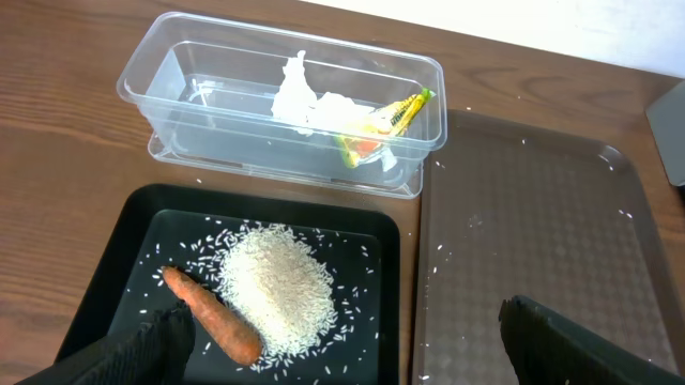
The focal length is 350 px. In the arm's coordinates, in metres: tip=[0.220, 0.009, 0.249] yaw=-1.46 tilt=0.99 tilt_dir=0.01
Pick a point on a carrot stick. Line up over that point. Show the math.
Carrot stick: pixel (237, 338)
Spot straight below the gripper: (302, 371)
Error right in the image ≈ -0.059 m
Error up in the image ≈ 0.024 m
Image right, in the arm's axes = (cos(yaw), sin(yaw)) = (cos(-1.46), sin(-1.46)) = (0.111, -0.994)
Image up, in the arm's axes = (-sin(yaw), cos(yaw)) = (0.994, 0.111)
Move = error right * image right + error up * image up = -0.059 * (0.111, -0.994) + 0.024 * (0.994, 0.111) = (0.017, 0.061) m
New position = tip + move = (0.220, 0.009) + (0.017, 0.061) = (0.237, 0.070) m
Distance to move = sqrt(0.017^2 + 0.061^2) = 0.063 m
Lined up before the move (within 0.02 m)? 0.063 >= 0.02, so no
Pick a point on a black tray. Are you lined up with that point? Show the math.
Black tray: pixel (167, 210)
Spot straight below the gripper: (302, 371)
Error right in the image ≈ -0.155 m
Error up in the image ≈ 0.153 m
Image right, in the arm's axes = (cos(yaw), sin(yaw)) = (cos(-1.46), sin(-1.46)) = (0.111, -0.994)
Image up, in the arm's axes = (-sin(yaw), cos(yaw)) = (0.994, 0.111)
Move = error right * image right + error up * image up = -0.155 * (0.111, -0.994) + 0.153 * (0.994, 0.111) = (0.135, 0.171) m
New position = tip + move = (0.220, 0.009) + (0.135, 0.171) = (0.355, 0.180) m
Distance to move = sqrt(0.135^2 + 0.171^2) = 0.218 m
Lined up (within 0.02 m)? 0.218 >= 0.02, so no
